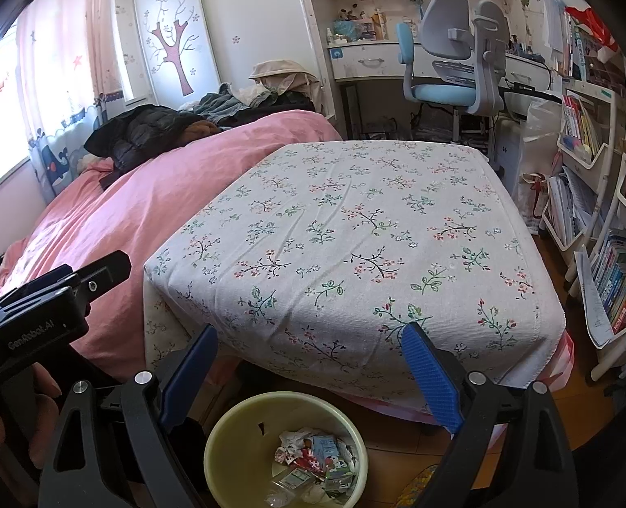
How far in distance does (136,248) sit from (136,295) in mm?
75

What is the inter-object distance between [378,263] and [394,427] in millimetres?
417

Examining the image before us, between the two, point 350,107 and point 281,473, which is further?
point 350,107

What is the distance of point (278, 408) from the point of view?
323 mm

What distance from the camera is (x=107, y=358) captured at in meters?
0.234

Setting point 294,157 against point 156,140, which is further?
point 156,140

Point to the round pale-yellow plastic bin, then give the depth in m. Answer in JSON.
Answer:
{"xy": [232, 453], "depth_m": 0.281}

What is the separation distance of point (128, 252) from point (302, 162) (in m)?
0.370

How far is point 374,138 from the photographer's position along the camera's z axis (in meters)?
1.391

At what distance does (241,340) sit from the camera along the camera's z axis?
0.900ft

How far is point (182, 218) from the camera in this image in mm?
380

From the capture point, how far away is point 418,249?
23.5 centimetres

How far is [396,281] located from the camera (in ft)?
0.674

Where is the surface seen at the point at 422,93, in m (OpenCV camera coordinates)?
(0.425, -0.622, 0.765)

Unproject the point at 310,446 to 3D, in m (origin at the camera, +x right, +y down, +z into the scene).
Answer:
(-0.002, 0.364, 0.376)

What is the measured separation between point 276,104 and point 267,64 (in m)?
0.228

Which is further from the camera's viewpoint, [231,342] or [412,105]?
[412,105]

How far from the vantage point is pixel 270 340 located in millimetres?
237
